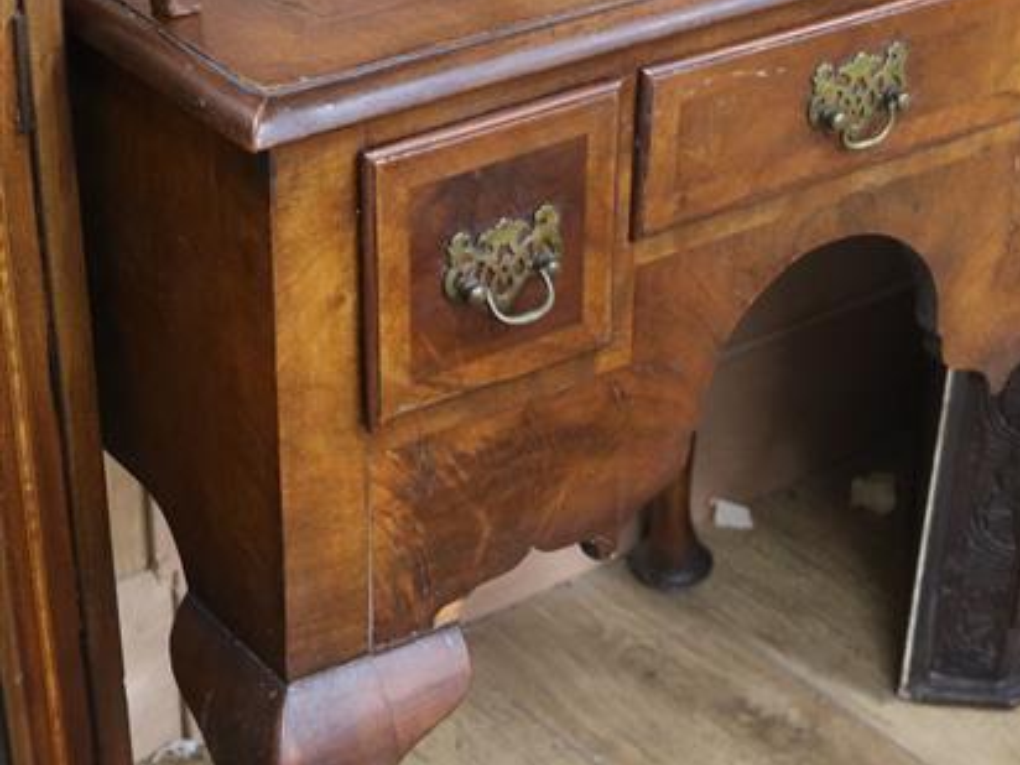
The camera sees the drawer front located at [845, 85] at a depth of 6.7 feet.
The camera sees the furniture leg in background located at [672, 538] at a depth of 9.5 feet.
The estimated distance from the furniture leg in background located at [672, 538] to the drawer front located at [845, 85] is 2.9 feet.
